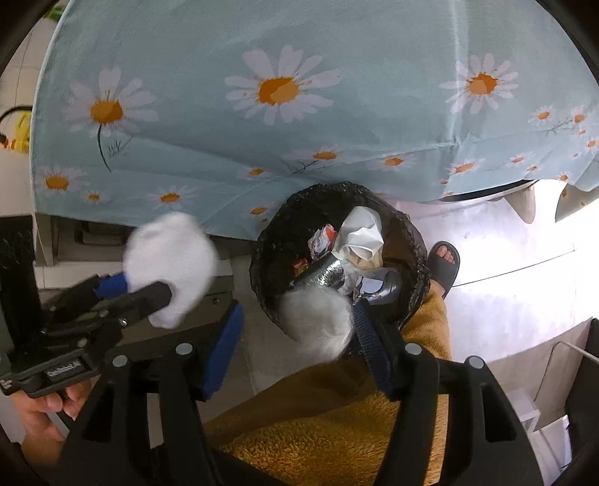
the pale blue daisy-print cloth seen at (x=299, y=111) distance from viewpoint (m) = 0.123
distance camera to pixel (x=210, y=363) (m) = 0.073
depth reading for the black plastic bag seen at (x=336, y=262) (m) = 0.330
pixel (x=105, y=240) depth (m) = 0.326
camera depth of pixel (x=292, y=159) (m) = 0.197
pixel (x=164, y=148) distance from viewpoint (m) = 0.134
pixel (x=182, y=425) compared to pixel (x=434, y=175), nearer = pixel (x=182, y=425)
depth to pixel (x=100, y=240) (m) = 0.315
